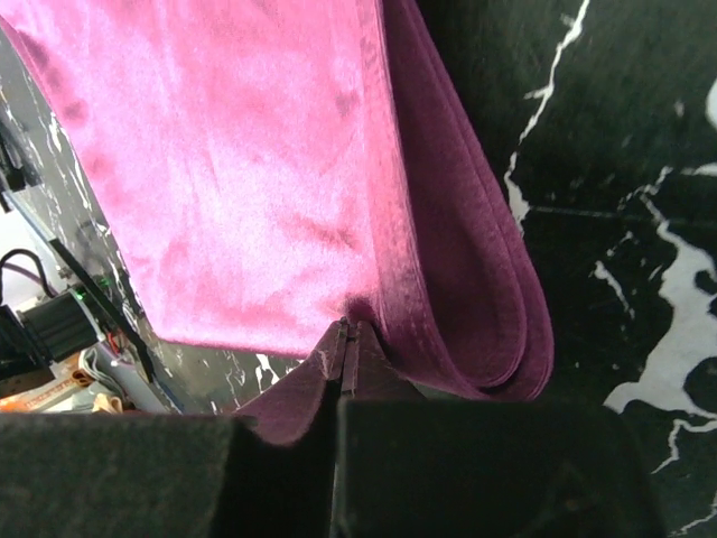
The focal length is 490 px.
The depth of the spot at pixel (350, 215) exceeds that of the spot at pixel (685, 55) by 7 cm.
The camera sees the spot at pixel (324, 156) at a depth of 13 cm.
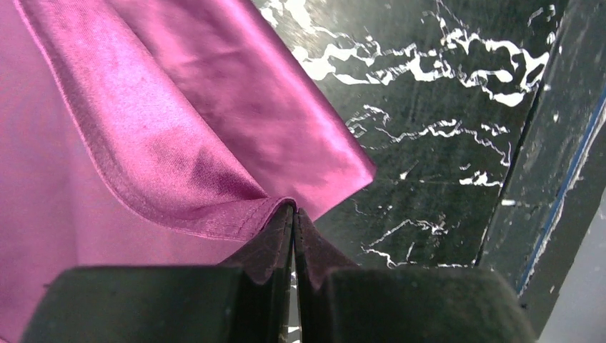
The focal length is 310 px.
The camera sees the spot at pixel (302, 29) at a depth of 17 cm.
